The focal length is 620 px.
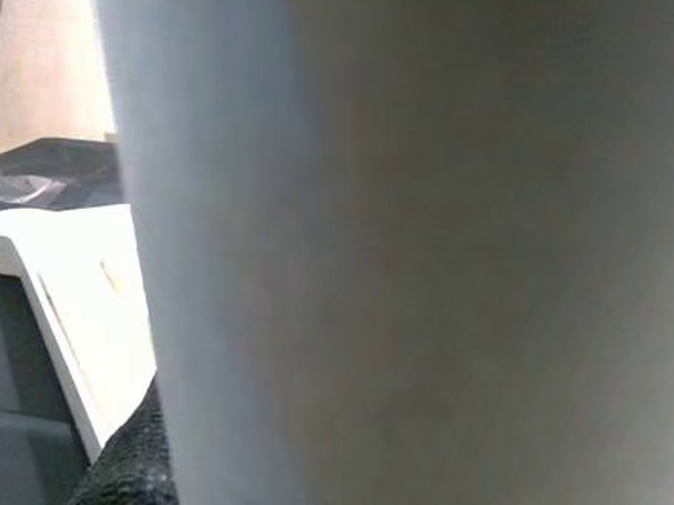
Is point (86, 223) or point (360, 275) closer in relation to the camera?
point (360, 275)

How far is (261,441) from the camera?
5.6 centimetres

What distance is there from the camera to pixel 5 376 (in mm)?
319

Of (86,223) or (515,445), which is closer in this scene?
(515,445)

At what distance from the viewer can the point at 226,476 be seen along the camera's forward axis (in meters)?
0.059

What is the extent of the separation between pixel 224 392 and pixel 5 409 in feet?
0.958

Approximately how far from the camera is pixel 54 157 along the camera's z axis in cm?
72.3

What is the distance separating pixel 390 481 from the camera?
54 millimetres

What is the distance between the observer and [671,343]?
5.1 cm

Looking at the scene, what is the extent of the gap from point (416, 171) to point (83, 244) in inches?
15.62

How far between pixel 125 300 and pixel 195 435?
0.989 ft

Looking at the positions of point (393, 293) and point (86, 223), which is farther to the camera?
point (86, 223)

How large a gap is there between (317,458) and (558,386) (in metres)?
0.021

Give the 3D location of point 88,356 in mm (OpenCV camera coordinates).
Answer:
(-119, 50, 290)

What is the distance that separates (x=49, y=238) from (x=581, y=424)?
411 mm

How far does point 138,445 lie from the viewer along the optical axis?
2.77 inches

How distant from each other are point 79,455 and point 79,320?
7.4cm

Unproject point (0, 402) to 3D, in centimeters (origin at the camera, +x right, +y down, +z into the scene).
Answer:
(-16.8, 7.5, 30.0)

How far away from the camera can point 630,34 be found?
4.2 centimetres

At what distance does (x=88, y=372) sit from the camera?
0.279m

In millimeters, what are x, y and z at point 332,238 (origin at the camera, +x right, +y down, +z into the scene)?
(0, -1, 47)
